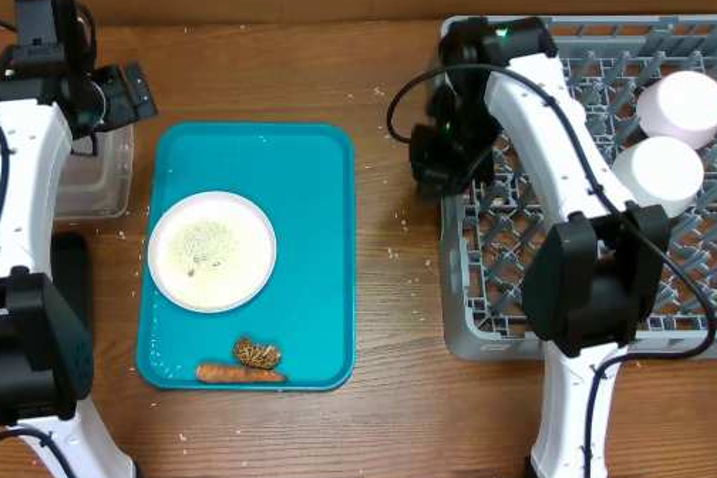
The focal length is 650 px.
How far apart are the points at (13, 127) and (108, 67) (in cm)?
23.2
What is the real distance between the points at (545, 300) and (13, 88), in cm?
49.3
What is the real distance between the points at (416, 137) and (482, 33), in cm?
17.2
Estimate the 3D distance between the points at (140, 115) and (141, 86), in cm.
3.5
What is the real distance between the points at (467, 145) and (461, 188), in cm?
6.9
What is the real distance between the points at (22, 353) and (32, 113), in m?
0.202
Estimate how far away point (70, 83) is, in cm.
58.4
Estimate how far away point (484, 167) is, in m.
0.777
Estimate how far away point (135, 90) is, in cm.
77.0
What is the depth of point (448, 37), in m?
0.735
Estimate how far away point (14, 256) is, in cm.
47.2
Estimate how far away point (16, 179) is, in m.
0.511
